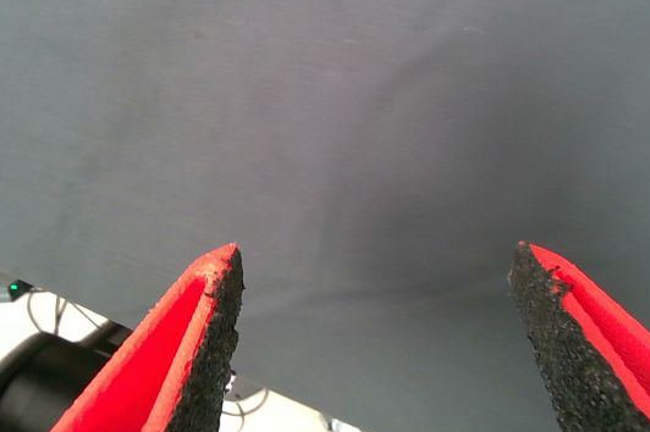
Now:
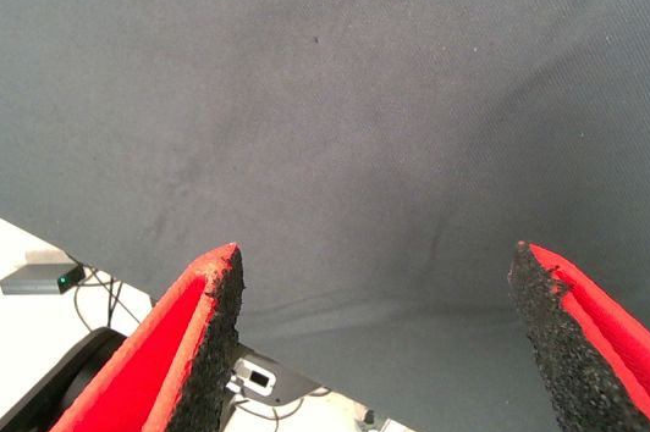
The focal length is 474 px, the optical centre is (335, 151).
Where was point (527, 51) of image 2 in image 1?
[399, 42]
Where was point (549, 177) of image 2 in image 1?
[428, 163]
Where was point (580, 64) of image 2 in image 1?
[449, 53]
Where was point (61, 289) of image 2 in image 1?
[13, 297]
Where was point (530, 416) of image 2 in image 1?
[429, 391]
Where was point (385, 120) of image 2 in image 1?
[272, 112]
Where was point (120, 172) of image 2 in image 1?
[17, 172]
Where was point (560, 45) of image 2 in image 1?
[429, 36]
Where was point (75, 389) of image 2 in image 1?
[10, 397]
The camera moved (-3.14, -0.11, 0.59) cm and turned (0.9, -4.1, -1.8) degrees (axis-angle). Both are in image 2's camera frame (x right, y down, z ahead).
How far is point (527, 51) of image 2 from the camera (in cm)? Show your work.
In image 1: (399, 42)
Lens distortion: small
With the camera's turn undone = (399, 42) rotated by (-0.9, 4.1, 1.8) degrees = (437, 51)
Parallax in x = 437 - 527 = -90 px
Pixels from centre = 437 - 335 = 102 px
Depth = (focal length * move right - pixels from centre * move ahead) / parallax = (474 * (-3.14) - 102 * 0.59) / (-90) = (-1488.36 - 60.18) / (-90) = -1548.54 / (-90) = 17.2 cm
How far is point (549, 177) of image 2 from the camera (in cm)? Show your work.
In image 1: (428, 163)
Lens distortion: small
With the camera's turn undone = (428, 163) rotated by (-0.9, 4.1, 1.8) degrees = (463, 174)
Parallax in x = 463 - 549 = -86 px
Pixels from centre = 463 - 335 = 128 px
Depth = (focal length * move right - pixels from centre * move ahead) / parallax = (474 * (-3.14) - 128 * 0.59) / (-86) = (-1488.36 - 75.52) / (-86) = -1563.88 / (-86) = 18.2 cm
